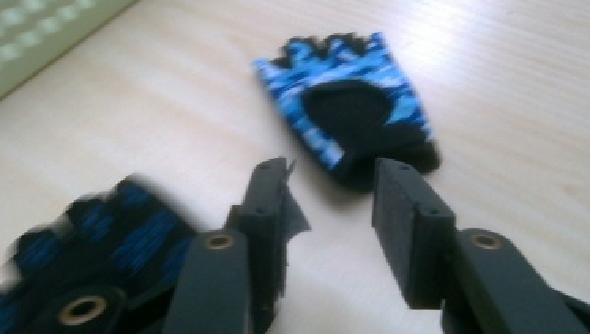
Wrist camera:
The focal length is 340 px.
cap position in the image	cap not visible
estimated depth of pixel column 573, row 260	6.6 inches
the darker glove at column 84, row 249 observed depth	6.0 inches
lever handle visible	no
blue-patterned glove (x, y)	column 352, row 114
